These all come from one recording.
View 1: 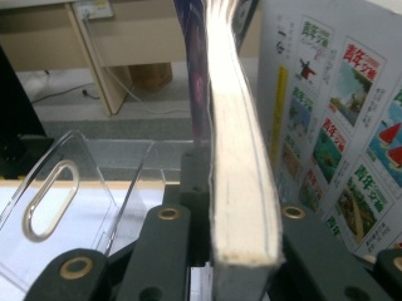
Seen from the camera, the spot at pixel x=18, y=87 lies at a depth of 1.223 metres.
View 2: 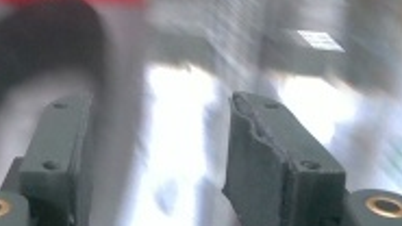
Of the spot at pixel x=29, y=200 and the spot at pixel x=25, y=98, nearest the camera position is the spot at pixel x=29, y=200.
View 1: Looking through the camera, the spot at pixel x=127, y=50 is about 1.463 metres away.
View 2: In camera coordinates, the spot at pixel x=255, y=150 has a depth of 0.090 metres.
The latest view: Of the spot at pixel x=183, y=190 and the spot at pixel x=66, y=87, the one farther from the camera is the spot at pixel x=183, y=190.
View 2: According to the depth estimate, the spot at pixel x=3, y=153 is 0.233 metres from the camera.
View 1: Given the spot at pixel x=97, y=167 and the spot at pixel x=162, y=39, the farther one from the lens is the spot at pixel x=162, y=39.
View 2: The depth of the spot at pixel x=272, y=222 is 0.084 metres.
